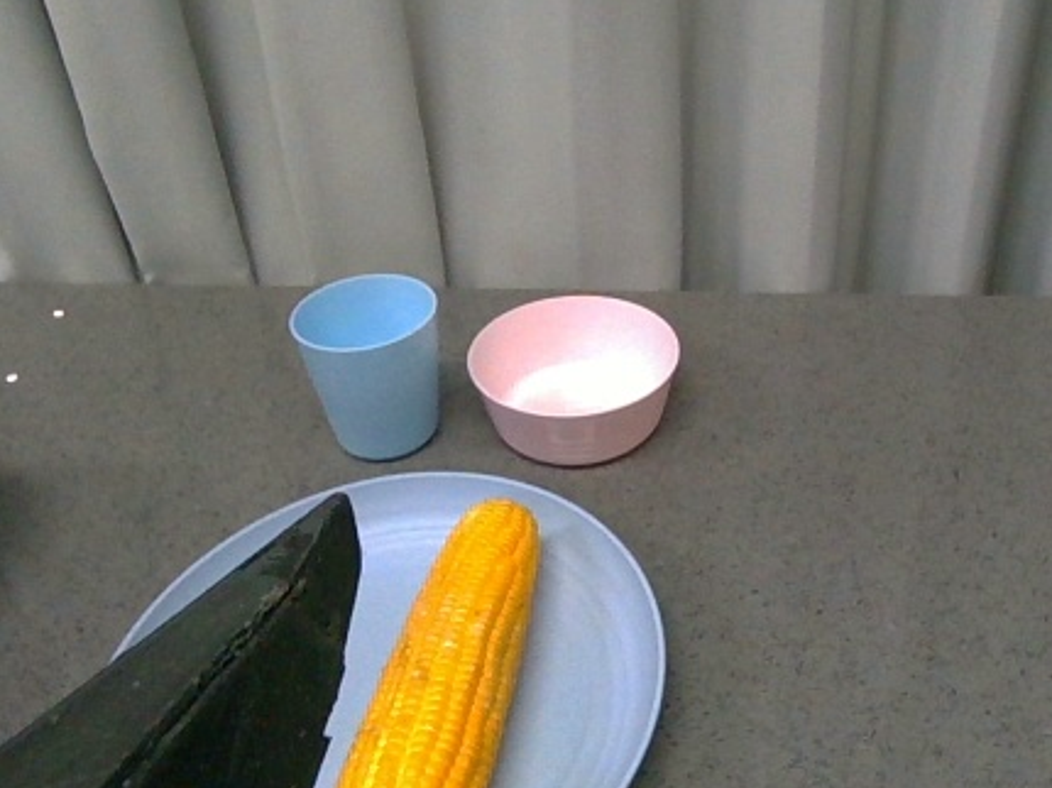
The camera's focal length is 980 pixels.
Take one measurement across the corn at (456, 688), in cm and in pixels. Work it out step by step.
Actual size ≈ 4.8 cm
Edges: (387, 663), (506, 707)
Size in the image = √((506 − 387)² + (707 − 663)²) = 127 px
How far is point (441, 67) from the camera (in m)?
0.641
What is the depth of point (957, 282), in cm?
70.3
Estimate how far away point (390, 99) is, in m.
0.635
